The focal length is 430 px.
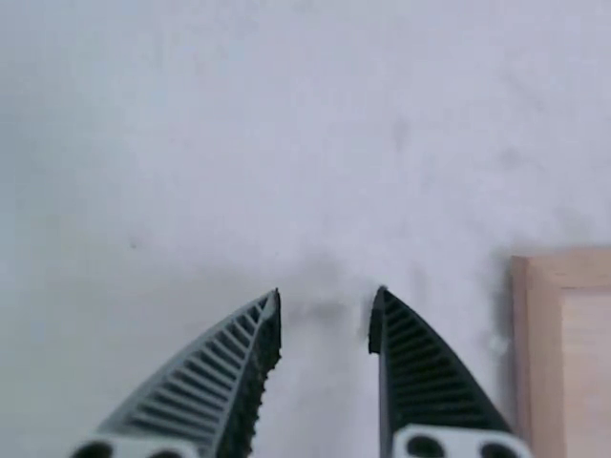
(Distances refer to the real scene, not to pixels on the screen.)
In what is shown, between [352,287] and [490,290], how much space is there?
0.137 feet

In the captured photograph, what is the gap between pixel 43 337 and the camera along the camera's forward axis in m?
0.14

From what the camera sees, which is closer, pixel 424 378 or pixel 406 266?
pixel 424 378

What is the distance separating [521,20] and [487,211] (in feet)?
0.19

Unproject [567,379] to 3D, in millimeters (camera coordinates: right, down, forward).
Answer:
(80, 46, 131)

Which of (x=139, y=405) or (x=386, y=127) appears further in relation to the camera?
(x=386, y=127)

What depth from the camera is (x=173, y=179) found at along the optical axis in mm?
137

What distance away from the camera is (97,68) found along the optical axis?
13.8cm

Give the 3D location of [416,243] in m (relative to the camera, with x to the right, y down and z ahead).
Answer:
(0.034, 0.004, 0.134)

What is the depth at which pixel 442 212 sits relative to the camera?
0.437 feet

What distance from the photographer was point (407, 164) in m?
0.13

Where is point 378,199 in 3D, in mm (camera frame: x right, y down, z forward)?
(23, -9, 134)

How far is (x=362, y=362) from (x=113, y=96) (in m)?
0.12

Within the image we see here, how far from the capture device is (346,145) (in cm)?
13.4

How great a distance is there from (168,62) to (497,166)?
108 millimetres

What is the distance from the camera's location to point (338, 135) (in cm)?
13.5

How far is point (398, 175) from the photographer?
13.4 centimetres

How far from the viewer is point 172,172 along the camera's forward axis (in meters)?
0.14

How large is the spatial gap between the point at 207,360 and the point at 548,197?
10.9 cm

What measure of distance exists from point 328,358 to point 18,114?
127mm
